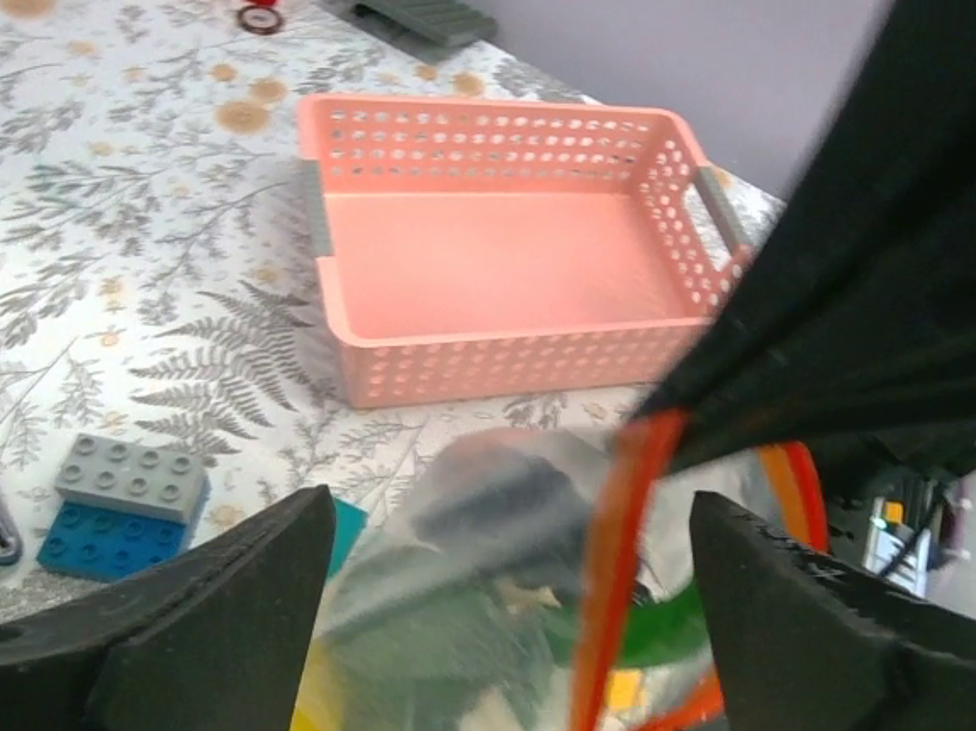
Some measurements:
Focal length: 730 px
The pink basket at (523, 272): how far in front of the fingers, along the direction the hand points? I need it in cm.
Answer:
36.0 centimetres
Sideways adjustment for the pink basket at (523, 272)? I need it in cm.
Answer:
0.5 centimetres right
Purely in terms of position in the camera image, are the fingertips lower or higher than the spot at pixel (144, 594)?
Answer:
higher
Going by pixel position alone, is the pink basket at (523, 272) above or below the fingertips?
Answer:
above
